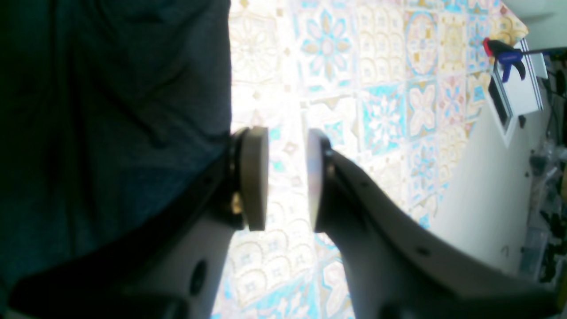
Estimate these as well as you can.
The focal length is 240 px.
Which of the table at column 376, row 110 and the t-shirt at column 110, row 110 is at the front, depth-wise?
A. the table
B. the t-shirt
B. the t-shirt
